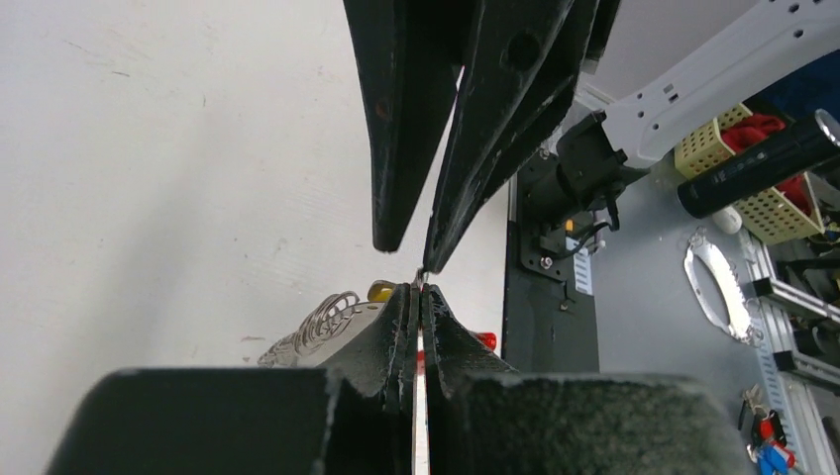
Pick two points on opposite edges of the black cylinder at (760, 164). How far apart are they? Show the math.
Physical size: about 6.5 cm
Endpoints: (751, 147), (772, 185)
Size in the image = sqrt((772 - 751)^2 + (185 - 147)^2) = 43 px
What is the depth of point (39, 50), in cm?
35.5
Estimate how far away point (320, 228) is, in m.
0.402
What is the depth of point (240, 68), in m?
0.436
